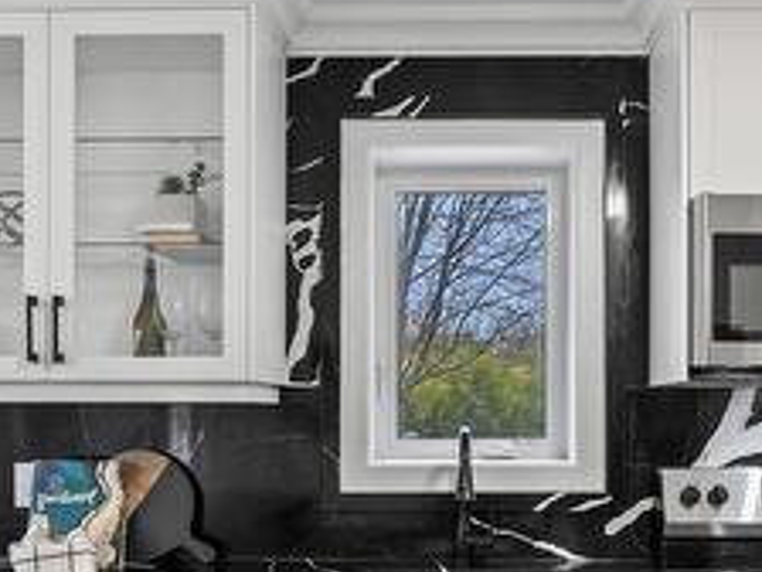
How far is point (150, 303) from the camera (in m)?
2.23
